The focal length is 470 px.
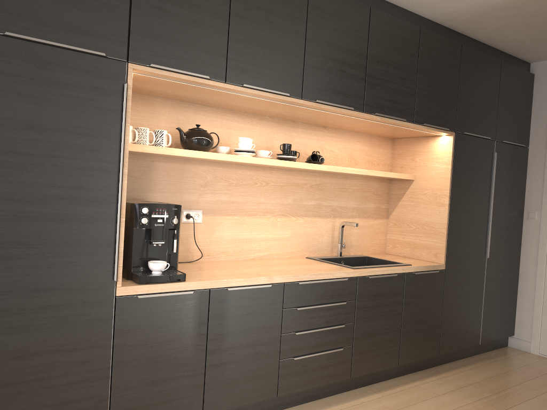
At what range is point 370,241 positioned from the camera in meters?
4.11

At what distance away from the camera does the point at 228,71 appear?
8.21 feet

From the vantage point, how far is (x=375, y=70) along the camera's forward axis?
3160mm

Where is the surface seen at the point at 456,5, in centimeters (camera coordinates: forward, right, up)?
(326, 126, 137)

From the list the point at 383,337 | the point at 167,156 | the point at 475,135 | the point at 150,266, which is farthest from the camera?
the point at 475,135

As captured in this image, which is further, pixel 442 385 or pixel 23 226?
pixel 442 385

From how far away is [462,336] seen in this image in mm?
3979

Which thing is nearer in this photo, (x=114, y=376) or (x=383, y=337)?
(x=114, y=376)

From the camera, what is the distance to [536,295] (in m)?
4.36

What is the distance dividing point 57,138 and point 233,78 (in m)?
0.95

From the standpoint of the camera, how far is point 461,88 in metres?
3.75

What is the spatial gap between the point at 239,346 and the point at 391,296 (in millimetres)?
1285

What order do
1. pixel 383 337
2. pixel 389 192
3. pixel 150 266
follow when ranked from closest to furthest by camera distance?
1. pixel 150 266
2. pixel 383 337
3. pixel 389 192

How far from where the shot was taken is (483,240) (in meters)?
4.08

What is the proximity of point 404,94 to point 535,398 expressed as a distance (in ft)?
7.66

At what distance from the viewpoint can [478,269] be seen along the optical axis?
4065 millimetres

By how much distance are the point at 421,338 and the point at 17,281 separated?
2855mm

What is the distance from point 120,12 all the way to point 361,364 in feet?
8.56

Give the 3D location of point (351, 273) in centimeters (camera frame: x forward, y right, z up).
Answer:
(314, 52, -46)

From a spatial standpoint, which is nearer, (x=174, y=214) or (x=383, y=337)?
(x=174, y=214)

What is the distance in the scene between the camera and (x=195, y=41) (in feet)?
7.81

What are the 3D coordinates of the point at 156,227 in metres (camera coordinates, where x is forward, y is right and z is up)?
(2.43, -0.60, -0.12)

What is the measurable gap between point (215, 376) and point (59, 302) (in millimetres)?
942
